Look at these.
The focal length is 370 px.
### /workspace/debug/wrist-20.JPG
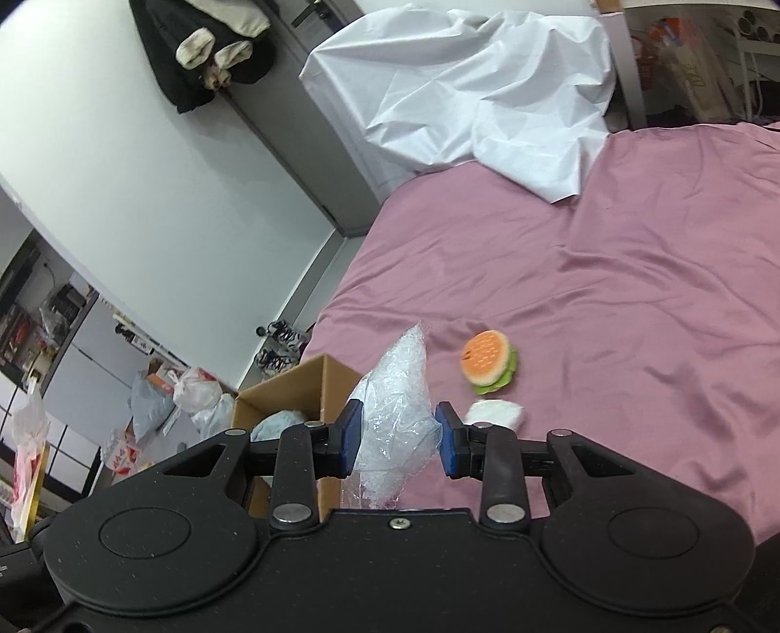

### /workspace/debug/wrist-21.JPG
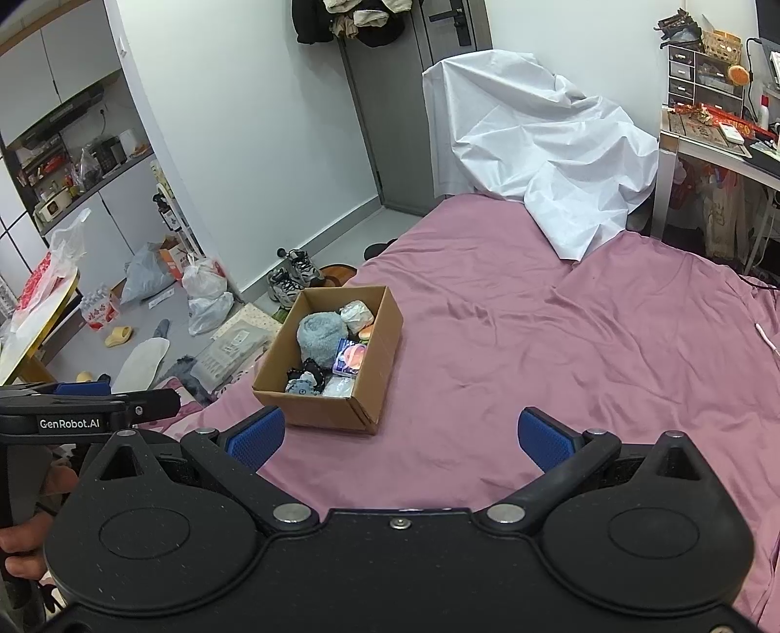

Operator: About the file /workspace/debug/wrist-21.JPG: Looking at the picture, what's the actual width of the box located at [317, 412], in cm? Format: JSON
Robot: {"estimate_cm": 17.9}
